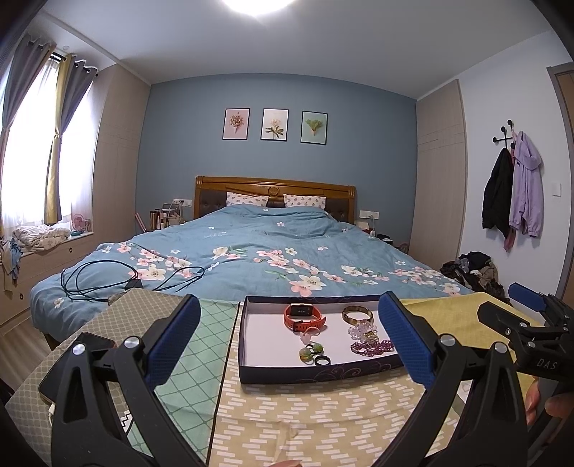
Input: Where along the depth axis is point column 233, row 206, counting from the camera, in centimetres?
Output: 210.3 centimetres
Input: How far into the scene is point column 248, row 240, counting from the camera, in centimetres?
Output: 107.6 centimetres
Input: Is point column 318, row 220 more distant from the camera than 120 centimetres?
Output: yes
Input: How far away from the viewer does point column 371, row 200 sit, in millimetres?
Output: 2483 millimetres
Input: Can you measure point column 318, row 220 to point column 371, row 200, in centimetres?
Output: 90.8 centimetres
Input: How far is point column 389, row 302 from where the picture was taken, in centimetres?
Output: 9.8 centimetres
